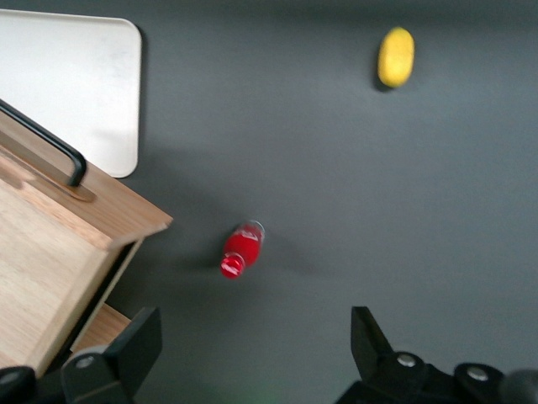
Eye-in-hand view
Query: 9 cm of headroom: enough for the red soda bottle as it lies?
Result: no
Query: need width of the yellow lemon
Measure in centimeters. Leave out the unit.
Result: 5.3
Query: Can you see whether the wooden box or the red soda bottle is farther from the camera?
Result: red soda bottle
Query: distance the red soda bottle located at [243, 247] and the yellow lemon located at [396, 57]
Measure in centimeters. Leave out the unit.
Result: 36.9
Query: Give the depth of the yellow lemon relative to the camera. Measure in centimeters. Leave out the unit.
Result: 49.3
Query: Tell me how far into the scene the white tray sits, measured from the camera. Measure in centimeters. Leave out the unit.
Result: 56.4
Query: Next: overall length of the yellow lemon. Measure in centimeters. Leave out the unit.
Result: 9.0
